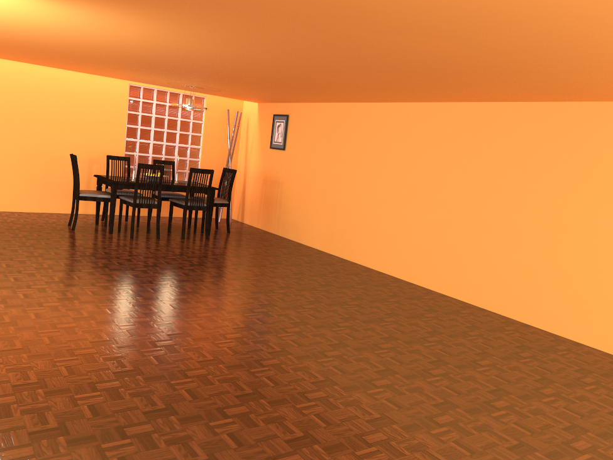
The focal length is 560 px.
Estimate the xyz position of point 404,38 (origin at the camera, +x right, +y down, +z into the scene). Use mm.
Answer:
(474, -924, 2698)

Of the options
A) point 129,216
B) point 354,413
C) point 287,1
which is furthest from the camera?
point 129,216

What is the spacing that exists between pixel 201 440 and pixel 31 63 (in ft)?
18.0

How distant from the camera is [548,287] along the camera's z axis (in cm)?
421

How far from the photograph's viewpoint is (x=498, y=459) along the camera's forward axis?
7.29ft

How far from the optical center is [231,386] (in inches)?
103

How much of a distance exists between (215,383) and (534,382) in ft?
5.86

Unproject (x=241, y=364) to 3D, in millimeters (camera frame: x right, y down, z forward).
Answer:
(-338, 696, 2882)

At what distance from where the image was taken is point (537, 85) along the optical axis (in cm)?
358

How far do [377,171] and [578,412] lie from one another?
11.3 feet

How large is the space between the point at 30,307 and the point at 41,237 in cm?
228

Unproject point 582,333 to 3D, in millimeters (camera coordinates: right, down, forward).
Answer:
(1987, 747, 3991)

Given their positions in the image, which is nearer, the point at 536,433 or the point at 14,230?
the point at 536,433

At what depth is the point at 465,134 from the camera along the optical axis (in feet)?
16.0

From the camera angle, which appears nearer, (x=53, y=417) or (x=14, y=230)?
(x=53, y=417)

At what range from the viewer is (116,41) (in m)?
3.86

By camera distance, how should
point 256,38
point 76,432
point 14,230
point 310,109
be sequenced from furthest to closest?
point 310,109 > point 14,230 > point 256,38 > point 76,432

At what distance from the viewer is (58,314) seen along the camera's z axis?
10.9 ft

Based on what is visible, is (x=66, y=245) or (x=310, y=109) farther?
(x=310, y=109)

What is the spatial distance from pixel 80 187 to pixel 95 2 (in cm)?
478

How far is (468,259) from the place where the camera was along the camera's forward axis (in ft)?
15.8

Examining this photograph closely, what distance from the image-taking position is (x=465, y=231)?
4856 mm

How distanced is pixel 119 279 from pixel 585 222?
3457 millimetres
